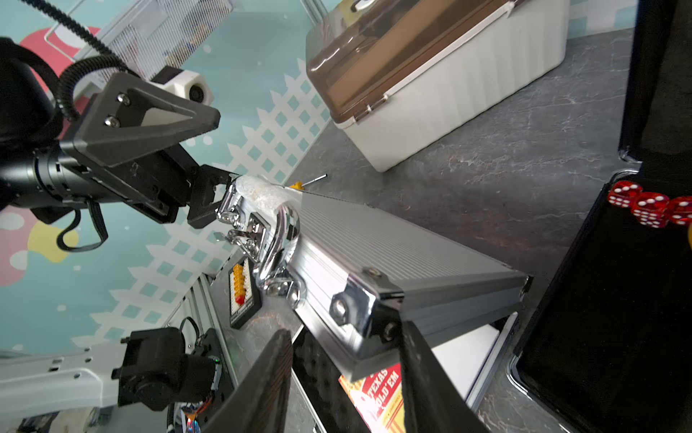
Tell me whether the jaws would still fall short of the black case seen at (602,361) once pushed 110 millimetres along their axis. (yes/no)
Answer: No
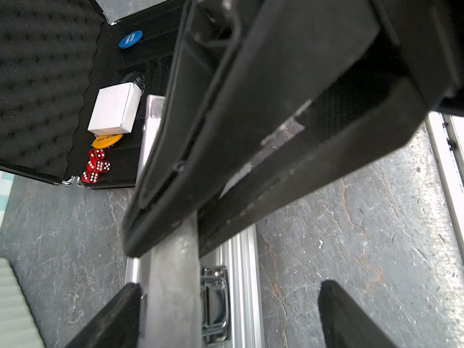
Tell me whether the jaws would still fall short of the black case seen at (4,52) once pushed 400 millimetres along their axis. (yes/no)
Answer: No
